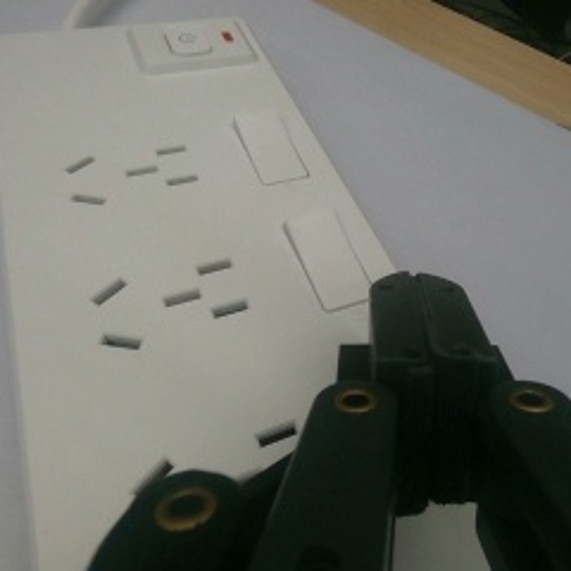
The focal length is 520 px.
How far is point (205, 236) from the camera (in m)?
0.126
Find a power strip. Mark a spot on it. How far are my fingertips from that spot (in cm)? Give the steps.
Where the fingertips would meet: at (394, 315), depth ≈ 11.2 cm
Power strip: at (196, 253), depth ≈ 12.3 cm
Forward = object depth - fingertip depth = 12.3 - 11.2 = 1.1 cm
Right of the fingertips ≈ -4.6 cm
Down from the fingertips ≈ -1.4 cm
Total distance = √(forward² + right² + down²) = √(1.1² + (-4.6)² + (-1.4)²) = 4.9 cm
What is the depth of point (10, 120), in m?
0.143
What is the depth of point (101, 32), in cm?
17.3
